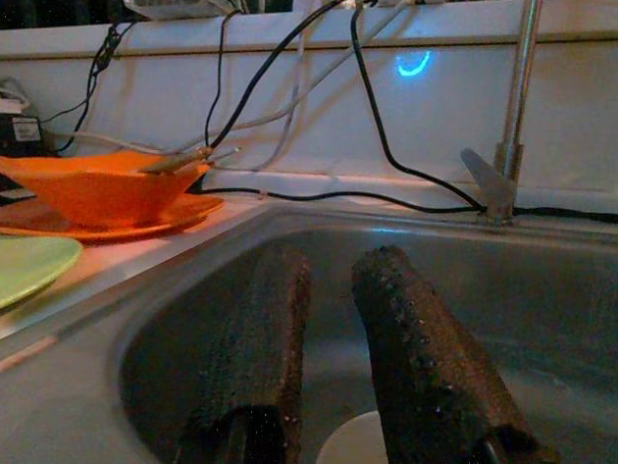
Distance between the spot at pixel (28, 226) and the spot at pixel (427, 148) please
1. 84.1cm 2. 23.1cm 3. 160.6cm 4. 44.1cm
4. 44.1cm
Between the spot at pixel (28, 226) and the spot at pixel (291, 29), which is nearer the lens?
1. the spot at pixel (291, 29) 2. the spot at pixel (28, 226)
2. the spot at pixel (28, 226)
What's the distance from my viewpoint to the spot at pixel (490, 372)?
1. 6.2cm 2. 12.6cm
1. 6.2cm
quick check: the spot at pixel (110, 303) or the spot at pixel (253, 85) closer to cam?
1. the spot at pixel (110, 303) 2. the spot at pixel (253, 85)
1. the spot at pixel (110, 303)
